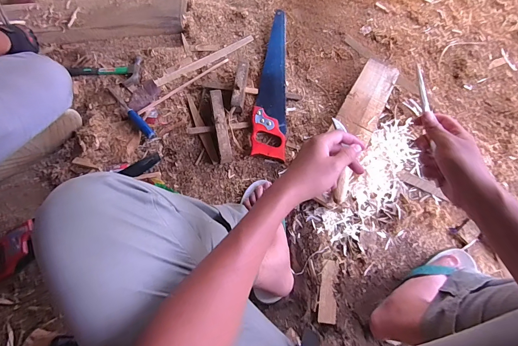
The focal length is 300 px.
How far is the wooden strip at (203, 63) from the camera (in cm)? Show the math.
Edge pixels: (155, 84), (253, 38)
True size ≈ 32.0 cm
Size in the image = √((253 − 155)² + (84 − 38)²) = 108 px
Depth = focal length × true size / size in the image = 300 × 32.0 / 108 = 88.9 cm
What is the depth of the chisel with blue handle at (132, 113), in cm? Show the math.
Edge pixels: (106, 87), (154, 138)
True size ≈ 19.3 cm
Size in the image = √((154 − 106)² + (138 − 87)²) = 70 px
Depth = focal length × true size / size in the image = 300 × 19.3 / 70 = 82.7 cm
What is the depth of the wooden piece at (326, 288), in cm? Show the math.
Edge pixels: (330, 259), (326, 324)
True size ≈ 14.3 cm
Size in the image = √((330 − 326)² + (324 − 259)²) = 65 px
Depth = focal length × true size / size in the image = 300 × 14.3 / 65 = 66.0 cm
